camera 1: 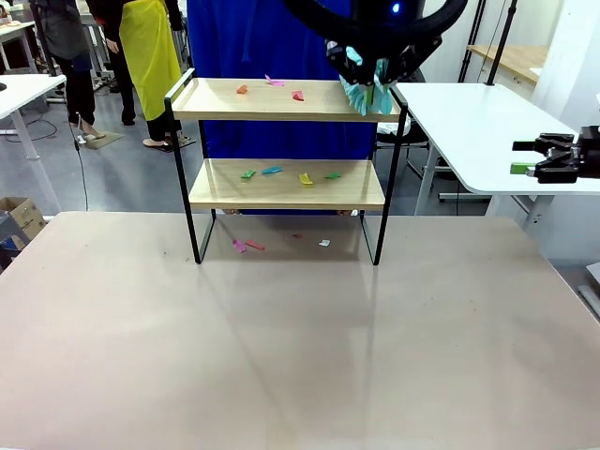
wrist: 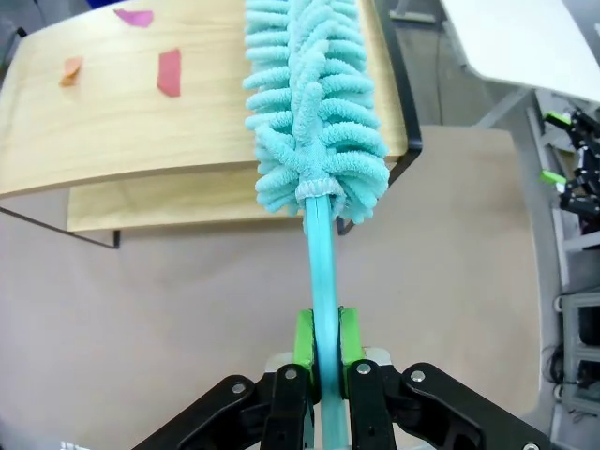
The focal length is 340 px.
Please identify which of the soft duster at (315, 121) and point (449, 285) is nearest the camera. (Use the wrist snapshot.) soft duster at (315, 121)
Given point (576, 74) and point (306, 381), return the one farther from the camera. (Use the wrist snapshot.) point (576, 74)
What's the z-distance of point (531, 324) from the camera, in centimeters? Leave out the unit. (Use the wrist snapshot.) 56.6
